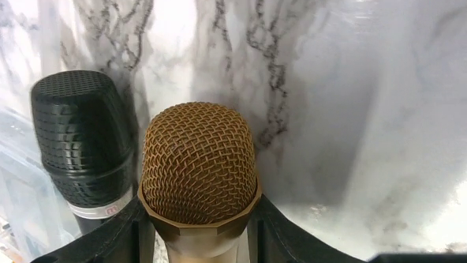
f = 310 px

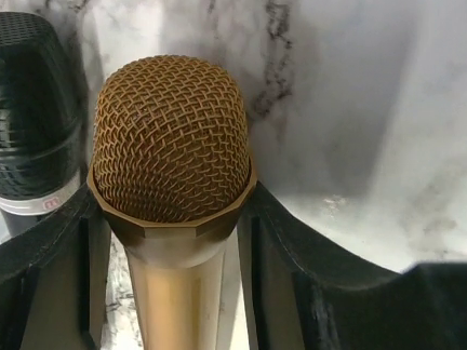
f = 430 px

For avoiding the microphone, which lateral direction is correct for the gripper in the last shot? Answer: right
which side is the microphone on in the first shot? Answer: left
